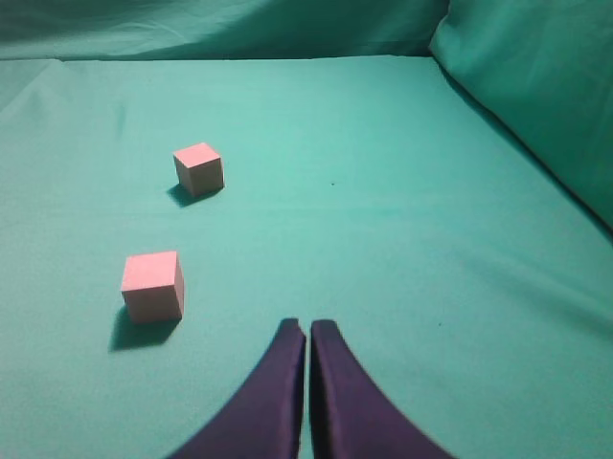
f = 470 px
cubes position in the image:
(151, 283)
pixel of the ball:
No ball visible
